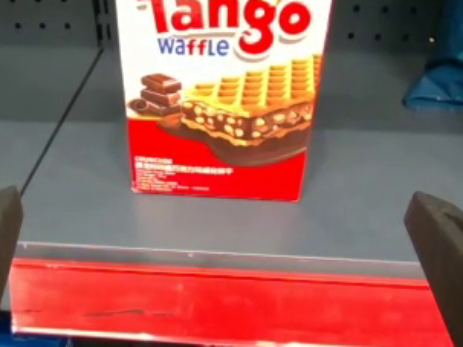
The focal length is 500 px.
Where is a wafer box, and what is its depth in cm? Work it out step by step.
Pixel: (222, 71)
Endpoints: (123, 74), (320, 74)
Span in pixels = 320 - 123 = 197 px
Physical span ≈ 10.8 cm
Depth = focal length * physical span / span in pixels = 500 * 10.8 / 197 = 27.4 cm
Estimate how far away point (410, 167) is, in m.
0.328
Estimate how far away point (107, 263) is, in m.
0.265
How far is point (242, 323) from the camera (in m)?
0.268
